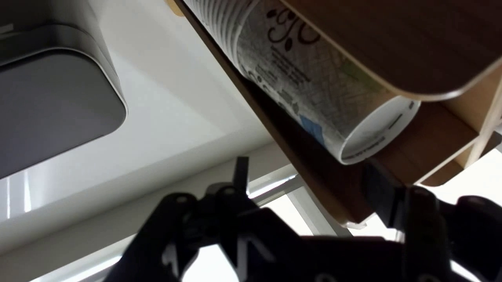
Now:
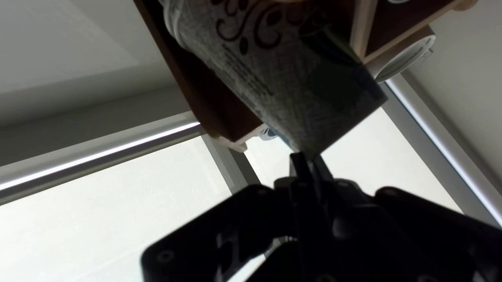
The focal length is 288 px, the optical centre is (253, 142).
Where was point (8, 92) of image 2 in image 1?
[125, 174]
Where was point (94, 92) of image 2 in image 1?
[189, 164]
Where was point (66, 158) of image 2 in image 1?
hidden
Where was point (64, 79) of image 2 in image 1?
[166, 157]
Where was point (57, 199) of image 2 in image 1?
hidden
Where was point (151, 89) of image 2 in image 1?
[236, 155]
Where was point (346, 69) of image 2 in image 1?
moved
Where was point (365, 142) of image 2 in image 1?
[475, 183]
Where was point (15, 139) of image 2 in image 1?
[129, 213]
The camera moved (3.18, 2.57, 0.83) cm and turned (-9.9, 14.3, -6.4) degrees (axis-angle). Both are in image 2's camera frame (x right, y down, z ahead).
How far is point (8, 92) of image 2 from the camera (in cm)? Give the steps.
Same point in image 1: (125, 174)
Lens distortion: small
Without the rotation = (125, 174) rotated by (9.9, -14.3, 6.4) degrees = (25, 104)
Parallax in x = 25 - 8 = 17 px
Pixels from centre = 25 - 253 = -228 px
Depth = (focal length * move right - pixels from centre * move ahead) / parallax = (288 * 3.18 - (-228) * 0.83) / 17 = (915.84 - (-189.24)) / 17 = 1105.08 / 17 = 65.0 cm
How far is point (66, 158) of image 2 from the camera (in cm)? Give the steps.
Same point in image 1: hidden, so can't triangulate
Estimated depth ~ 76.1 cm
